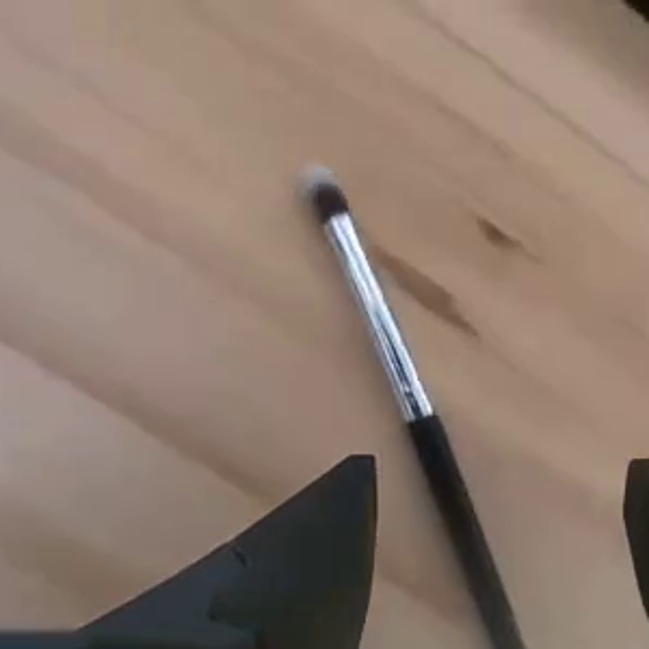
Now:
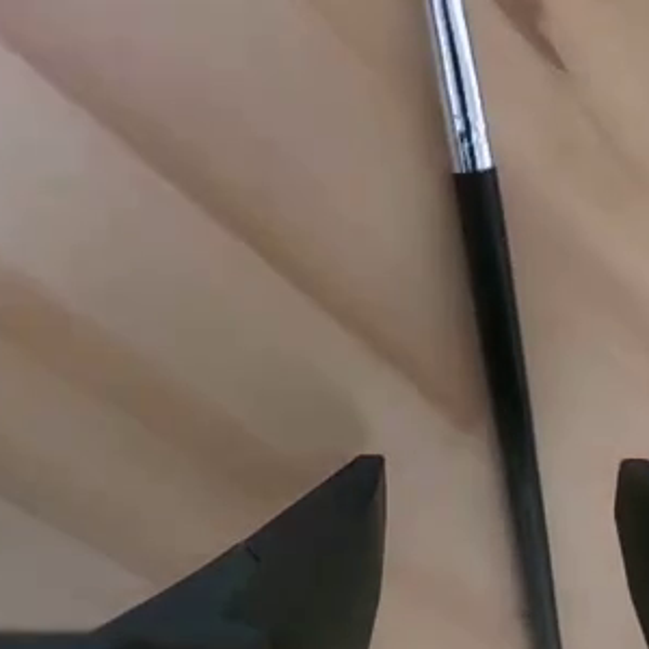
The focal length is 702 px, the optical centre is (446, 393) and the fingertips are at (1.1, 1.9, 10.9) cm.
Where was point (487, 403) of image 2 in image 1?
[465, 591]
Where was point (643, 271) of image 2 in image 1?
[575, 466]
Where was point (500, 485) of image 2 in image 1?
[484, 643]
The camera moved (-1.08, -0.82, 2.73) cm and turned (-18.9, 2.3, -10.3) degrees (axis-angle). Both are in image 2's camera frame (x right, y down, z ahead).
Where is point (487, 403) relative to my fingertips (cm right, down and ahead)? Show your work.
Same point in image 1: (465, 591)
Lens distortion: small
With the camera's turn undone = (465, 591) rotated by (18.9, -2.3, 10.3) degrees = (423, 353)
Shift in x = 423 - 487 = -64 px
Pixels from centre = 423 - 446 = -23 px
Depth = (focal length * move right - pixels from centre * move ahead) / shift = (702 * (-1.08) - (-23) * 2.73) / (-64) = (-758.16 - (-62.79)) / (-64) = -695.37 / (-64) = 10.9 cm
Right of the camera = (x - centre x) * depth / focal length = (487 - 446) * 10.9 / 702 = 0.6 cm
Down from the camera = (y - centre y) * depth / focal length = (403 - 393) * 10.9 / 702 = 0.2 cm
From the fingertips = (right, down, depth) - fingertips = (0.6, 0.2, 10.9) - (1.1, 1.9, 10.9) = (-0.5, -1.7, 0.0) cm
If I closed now, would that point be between the fingertips? maybe
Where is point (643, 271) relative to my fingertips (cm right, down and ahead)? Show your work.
Same point in image 1: (575, 466)
Lens distortion: small
With the camera's turn undone = (575, 466) rotated by (18.9, -2.3, 10.3) degrees = (554, 253)
Shift in x = 554 - 643 = -89 px
Pixels from centre = 554 - 446 = 108 px
Depth = (focal length * move right - pixels from centre * move ahead) / shift = (702 * (-1.08) - 108 * 2.73) / (-89) = (-758.16 - 294.84) / (-89) = -1053 / (-89) = 11.8 cm
Right of the camera = (x - centre x) * depth / focal length = (643 - 446) * 11.8 / 702 = 3.3 cm
Down from the camera = (y - centre y) * depth / focal length = (271 - 393) * 11.8 / 702 = -2.1 cm
From the fingertips = (right, down, depth) - fingertips = (3.3, -2.1, 11.8) - (1.1, 1.9, 10.9) = (2.2, -4.0, 0.9) cm
If I closed now, would that point be between the fingertips? no
